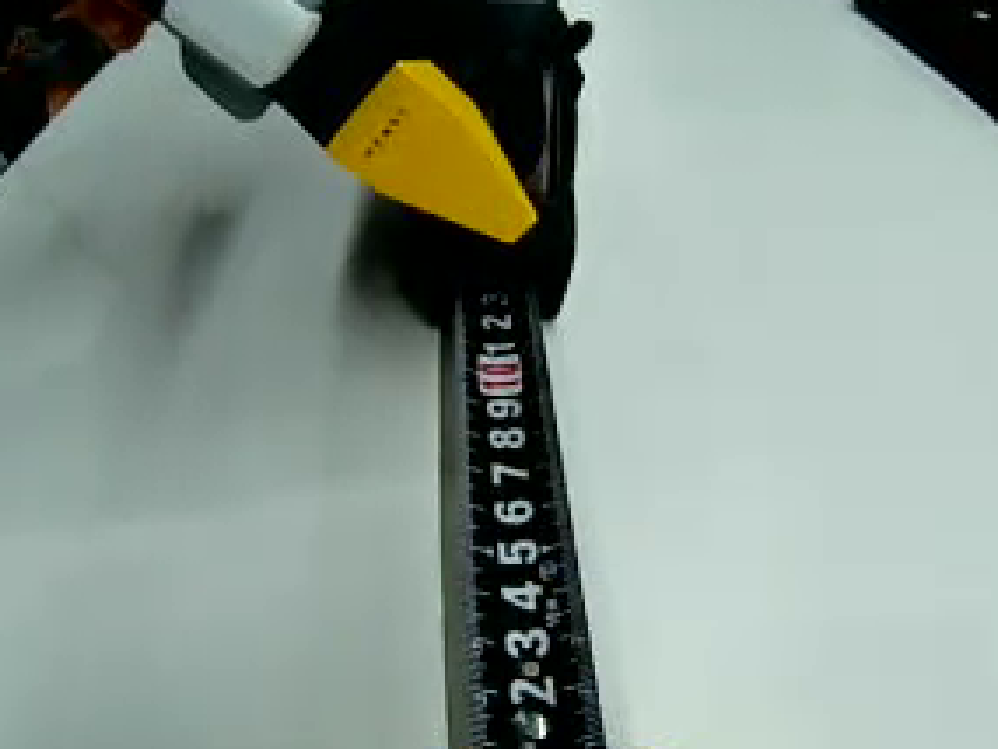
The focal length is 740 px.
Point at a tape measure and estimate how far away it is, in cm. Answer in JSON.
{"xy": [530, 722], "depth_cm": 11.4}
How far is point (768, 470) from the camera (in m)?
0.18
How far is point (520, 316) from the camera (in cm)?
19.3
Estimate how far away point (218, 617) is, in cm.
14.6
